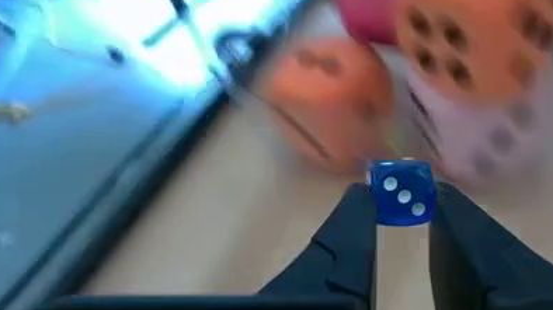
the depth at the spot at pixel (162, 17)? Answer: Approximately 315.3 centimeters.
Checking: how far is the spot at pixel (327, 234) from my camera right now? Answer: It's 8.0 centimeters away.
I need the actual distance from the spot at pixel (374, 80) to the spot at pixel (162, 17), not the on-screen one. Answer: My estimate is 305.4 centimeters.
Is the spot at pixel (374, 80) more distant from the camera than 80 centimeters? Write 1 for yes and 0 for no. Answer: 0
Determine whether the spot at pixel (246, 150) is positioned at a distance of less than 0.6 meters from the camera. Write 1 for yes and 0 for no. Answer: 1
